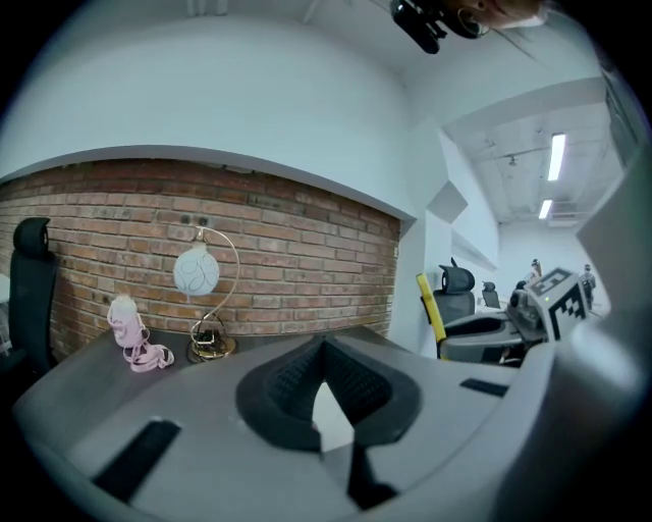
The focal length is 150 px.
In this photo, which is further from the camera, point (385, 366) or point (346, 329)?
point (346, 329)

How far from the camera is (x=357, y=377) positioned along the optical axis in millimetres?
66

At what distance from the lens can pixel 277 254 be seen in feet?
2.024

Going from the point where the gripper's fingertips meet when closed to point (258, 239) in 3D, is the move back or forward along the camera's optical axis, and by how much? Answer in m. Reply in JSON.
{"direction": "forward", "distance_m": 0.471}

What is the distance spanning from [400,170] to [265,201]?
0.769 meters

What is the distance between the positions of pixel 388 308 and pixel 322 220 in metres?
0.687

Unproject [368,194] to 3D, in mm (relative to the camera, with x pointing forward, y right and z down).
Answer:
(654, 196, -301)

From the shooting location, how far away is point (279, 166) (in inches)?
19.47

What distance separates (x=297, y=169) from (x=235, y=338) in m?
0.685

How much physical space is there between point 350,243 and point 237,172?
61.1 cm

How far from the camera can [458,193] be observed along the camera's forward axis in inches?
28.66

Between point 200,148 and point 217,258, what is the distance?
39.5 centimetres

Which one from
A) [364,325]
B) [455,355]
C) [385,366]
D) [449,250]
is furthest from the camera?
[449,250]

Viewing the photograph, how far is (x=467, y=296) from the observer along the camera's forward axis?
76.1cm

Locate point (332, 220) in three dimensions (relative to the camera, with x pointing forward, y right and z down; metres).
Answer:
(0.729, 0.037, -0.192)

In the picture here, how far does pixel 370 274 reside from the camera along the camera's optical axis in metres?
0.844

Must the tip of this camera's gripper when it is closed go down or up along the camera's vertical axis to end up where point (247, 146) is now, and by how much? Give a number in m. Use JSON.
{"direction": "up", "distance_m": 0.441}

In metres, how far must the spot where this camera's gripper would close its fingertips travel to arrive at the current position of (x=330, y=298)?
0.637

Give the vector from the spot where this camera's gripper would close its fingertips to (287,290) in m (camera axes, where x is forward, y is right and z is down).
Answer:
(0.529, -0.166, 0.073)

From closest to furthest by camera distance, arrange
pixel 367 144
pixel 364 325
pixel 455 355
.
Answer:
pixel 455 355 → pixel 367 144 → pixel 364 325

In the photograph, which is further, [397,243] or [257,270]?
[397,243]

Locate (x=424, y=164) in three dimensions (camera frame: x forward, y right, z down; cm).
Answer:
(77.7, 62.4, -60.2)

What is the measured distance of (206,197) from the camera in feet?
1.579

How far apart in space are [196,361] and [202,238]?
367mm

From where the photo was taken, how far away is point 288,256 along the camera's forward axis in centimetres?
63.8

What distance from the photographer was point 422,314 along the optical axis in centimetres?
76.7
